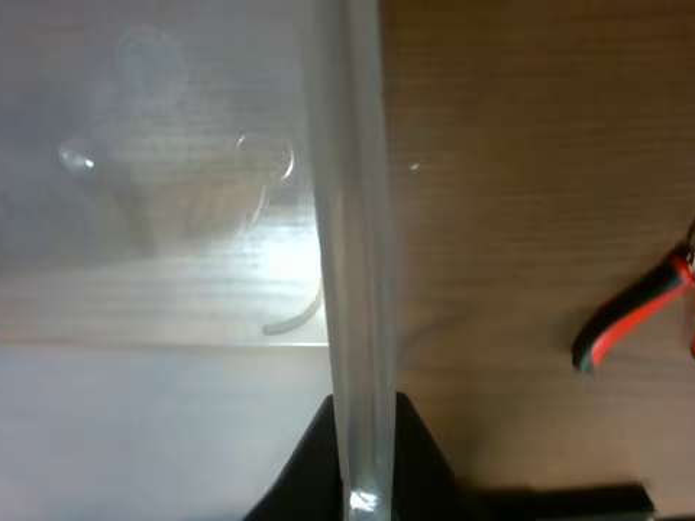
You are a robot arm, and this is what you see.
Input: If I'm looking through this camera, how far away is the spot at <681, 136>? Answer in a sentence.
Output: Along the camera's viewing axis, the spot at <681, 136> is 0.197 meters out.
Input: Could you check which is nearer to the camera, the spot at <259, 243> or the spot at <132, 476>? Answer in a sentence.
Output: Of the spot at <259, 243> and the spot at <132, 476>, the camera is closer to the spot at <259, 243>.
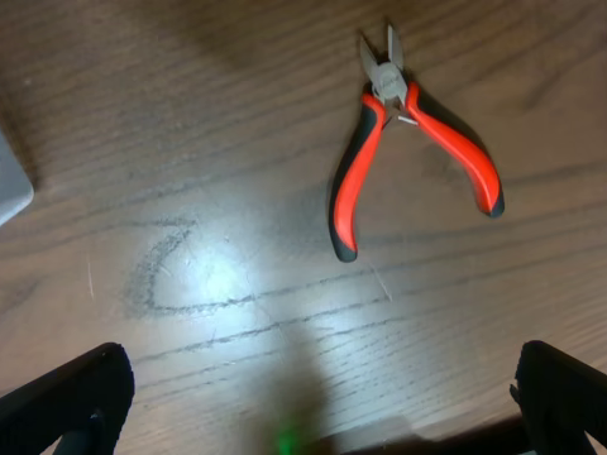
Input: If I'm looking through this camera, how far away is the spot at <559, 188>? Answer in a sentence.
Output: Along the camera's viewing axis, the spot at <559, 188> is 0.211 meters out.
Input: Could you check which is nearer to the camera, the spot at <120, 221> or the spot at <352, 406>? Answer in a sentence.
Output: Of the spot at <120, 221> and the spot at <352, 406>, the camera is closer to the spot at <120, 221>.
